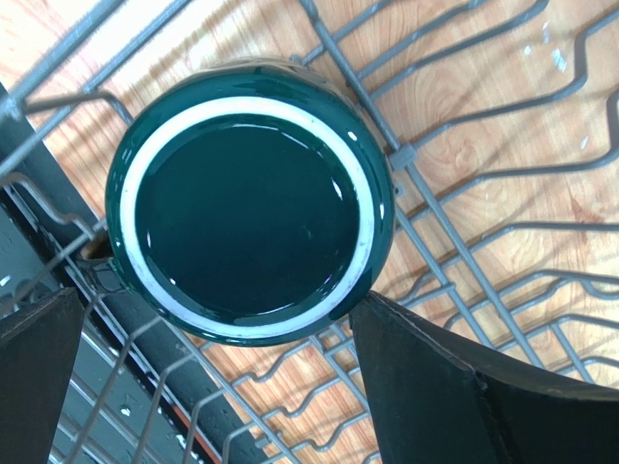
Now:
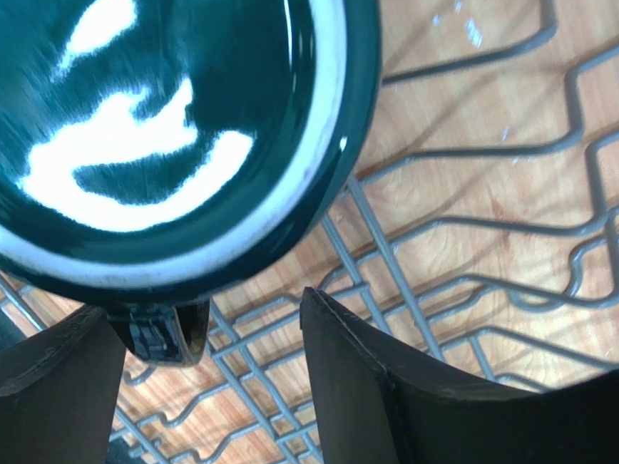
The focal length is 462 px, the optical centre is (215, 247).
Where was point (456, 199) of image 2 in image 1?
[526, 208]
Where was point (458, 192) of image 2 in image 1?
[527, 201]
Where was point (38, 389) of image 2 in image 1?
on the gripper
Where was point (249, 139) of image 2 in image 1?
moved
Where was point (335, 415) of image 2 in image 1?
on the gripper
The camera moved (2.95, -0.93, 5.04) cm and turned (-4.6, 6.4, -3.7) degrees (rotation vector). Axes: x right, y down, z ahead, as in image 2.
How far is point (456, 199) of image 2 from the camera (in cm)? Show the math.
Same point in image 1: (526, 208)
Lens distortion: small
With the camera's turn undone = (526, 208) rotated by (4.6, -6.4, 3.7) degrees = (461, 192)
Parallax in y = 192 - 199 = -7 px, too small to triangulate
Estimated depth ≈ 17.5 cm
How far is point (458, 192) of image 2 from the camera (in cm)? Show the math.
Same point in image 1: (527, 201)
Lens distortion: small
With the camera's turn undone = (527, 201) rotated by (4.6, -6.4, 3.7) degrees = (463, 185)
Parallax in y = 185 - 192 = -7 px, too small to triangulate
Estimated depth ≈ 17.3 cm
